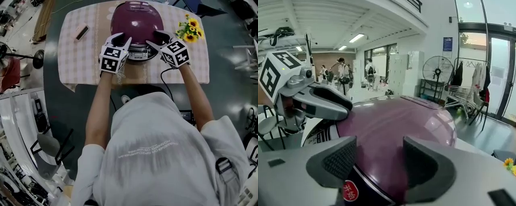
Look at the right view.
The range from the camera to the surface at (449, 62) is 220 cm.
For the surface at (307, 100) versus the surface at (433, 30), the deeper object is the surface at (433, 30).
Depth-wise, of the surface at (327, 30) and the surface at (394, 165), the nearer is the surface at (394, 165).
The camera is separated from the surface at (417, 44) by 287 cm.
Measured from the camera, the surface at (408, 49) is 317 cm away.
